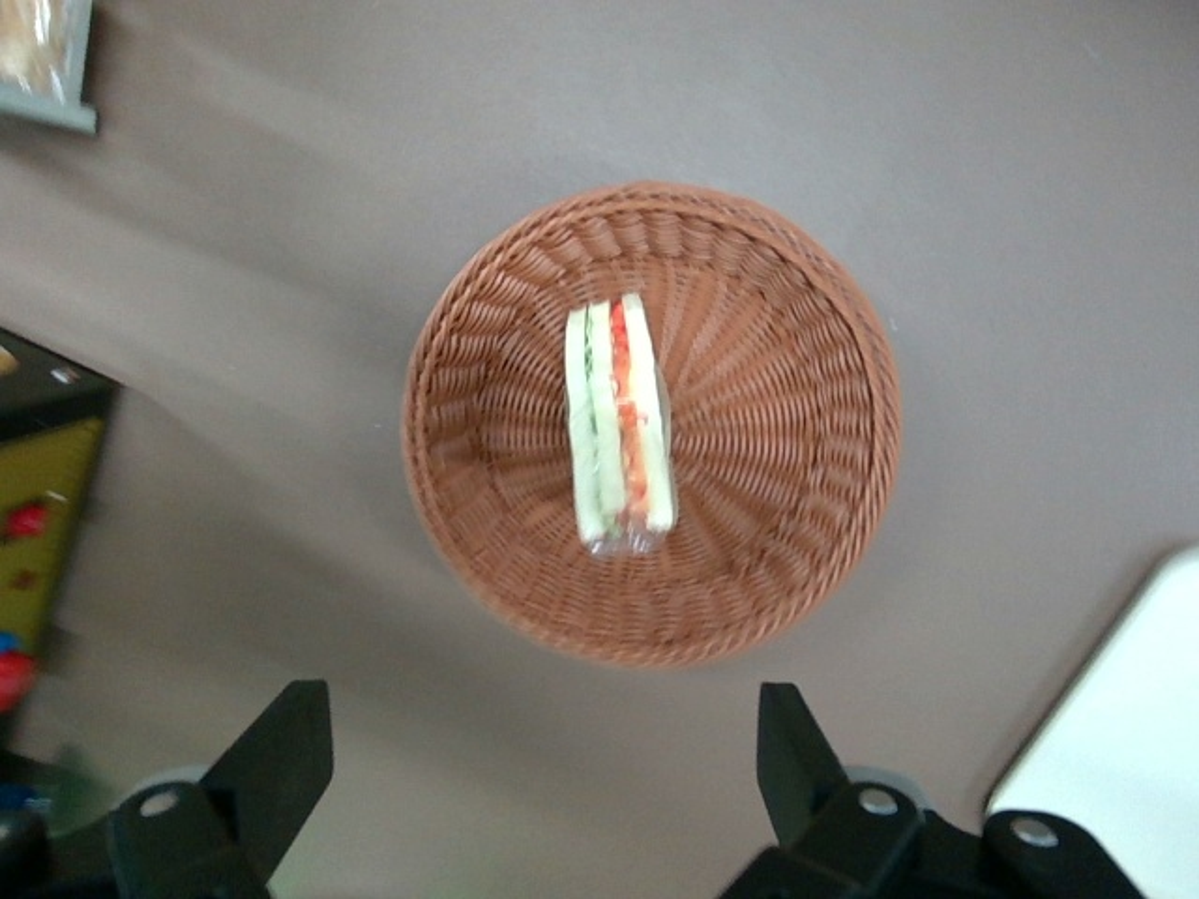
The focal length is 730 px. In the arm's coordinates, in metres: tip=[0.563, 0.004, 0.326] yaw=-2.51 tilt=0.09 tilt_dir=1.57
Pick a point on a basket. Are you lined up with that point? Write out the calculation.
Basket: at (772, 347)
Spot straight below the gripper: (601, 460)
Error right in the picture ≈ 0.102 m
Error up in the picture ≈ 0.049 m
Picture right, in the arm's axes = (cos(yaw), sin(yaw)) = (cos(-2.51), sin(-2.51)) = (-0.807, -0.590)
Picture up, in the arm's axes = (-sin(yaw), cos(yaw)) = (0.590, -0.807)
Move = error right · picture right + error up · picture up = 0.102 · (-0.807, -0.590) + 0.049 · (0.590, -0.807) = (-0.053, -0.100) m
Target = tip + move = (0.563, 0.004) + (-0.053, -0.100) = (0.510, -0.096) m
Distance to move = √((-0.053)² + (-0.100)²) = 0.113 m
Lined up (within 0.02 m)? 0.113 ≥ 0.02, so no
